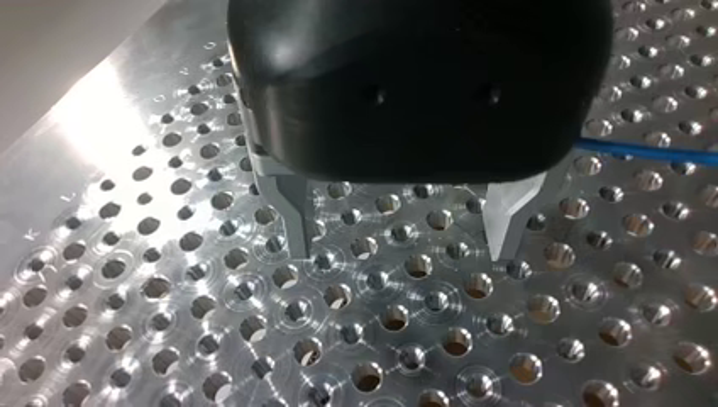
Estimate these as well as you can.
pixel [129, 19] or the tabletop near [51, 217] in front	The tabletop near [51, 217]
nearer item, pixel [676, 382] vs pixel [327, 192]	Pixel [676, 382]
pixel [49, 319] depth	17.6 centimetres
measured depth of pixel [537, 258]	16.6 centimetres
